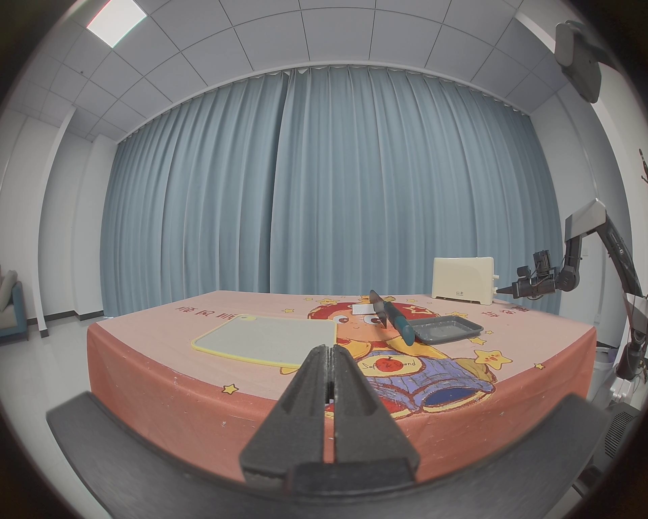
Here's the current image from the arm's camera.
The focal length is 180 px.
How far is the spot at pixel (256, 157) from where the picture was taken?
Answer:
Maybe 49.2in.
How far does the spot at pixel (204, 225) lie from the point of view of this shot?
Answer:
I'd say 50.7in.
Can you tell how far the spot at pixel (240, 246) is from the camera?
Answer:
The camera is 48.7in from the spot at pixel (240, 246).
